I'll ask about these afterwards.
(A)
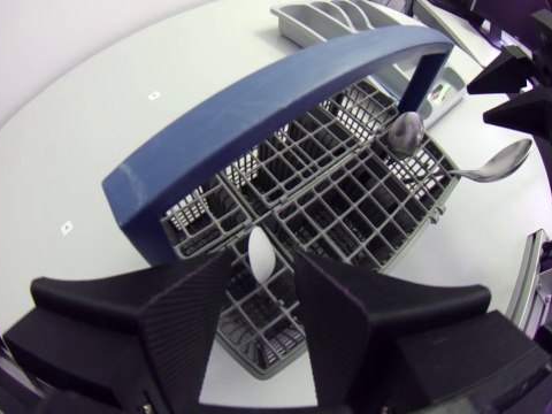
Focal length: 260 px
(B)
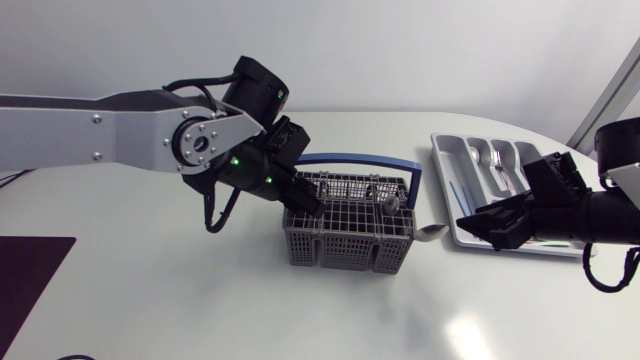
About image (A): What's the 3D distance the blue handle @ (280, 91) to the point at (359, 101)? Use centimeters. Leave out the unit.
16.6
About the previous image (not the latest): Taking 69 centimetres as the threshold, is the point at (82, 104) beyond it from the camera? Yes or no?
No
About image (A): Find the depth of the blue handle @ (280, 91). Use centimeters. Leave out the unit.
6.4
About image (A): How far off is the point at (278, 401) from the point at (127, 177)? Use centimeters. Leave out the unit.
24.8
